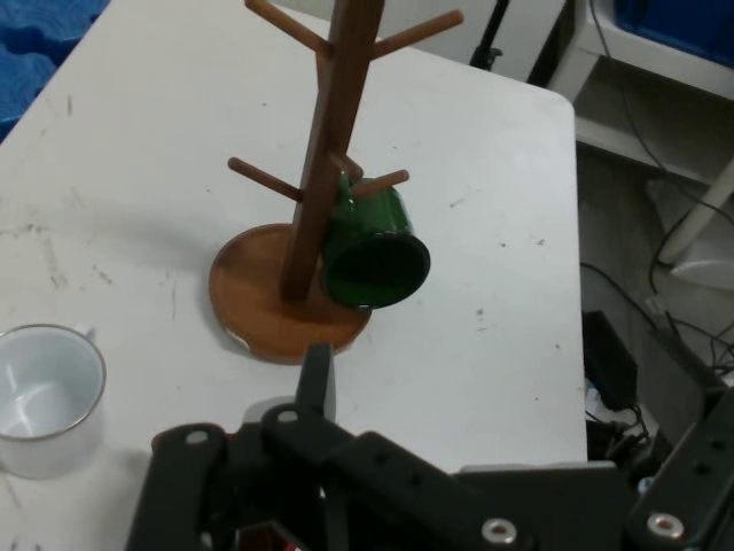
Is distance camera to the mug tree at 317,207 smaller than 20 cm? Return JSON.
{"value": false}
Looking at this photo, what's the depth of point 397,53? (in centimetres) Return JSON.
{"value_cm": 91.7}
Could you tell me how far apart point 451,468 and the mug tree at 317,207 really are? (in centimetres) Return JSON.
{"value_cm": 24.8}
I'm checking: point 211,242 further than 36 cm from the camera? Return JSON.
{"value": true}
Tell which is farther away: point 524,40 or point 709,146. Return JSON.
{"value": "point 709,146"}
Determine the distance from point 709,146 to point 350,304. (in centimetres) Return JSON.
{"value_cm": 137.3}
How far do you reckon point 524,40 is from point 127,62? (in centimetres) Return JSON.
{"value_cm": 81.6}
Given 97 cm, is point 451,468 nearer the camera than that? Return JSON.
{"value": true}
